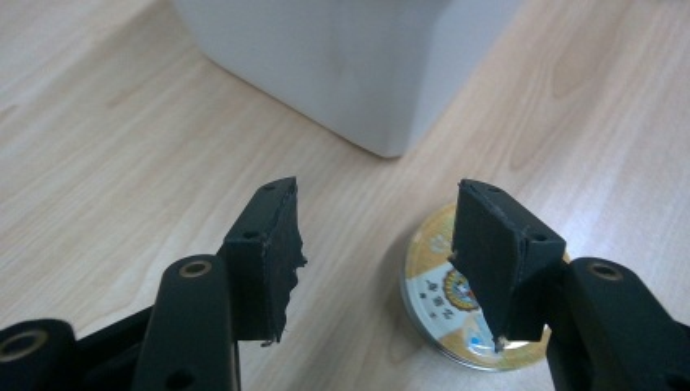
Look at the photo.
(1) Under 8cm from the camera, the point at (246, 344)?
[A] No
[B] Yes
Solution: A
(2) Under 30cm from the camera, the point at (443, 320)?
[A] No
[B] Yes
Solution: B
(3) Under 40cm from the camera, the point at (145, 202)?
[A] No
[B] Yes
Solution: B
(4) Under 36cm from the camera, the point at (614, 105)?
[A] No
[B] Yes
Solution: B
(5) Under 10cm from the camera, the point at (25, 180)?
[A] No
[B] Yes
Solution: A
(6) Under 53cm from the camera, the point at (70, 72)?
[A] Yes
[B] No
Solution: A
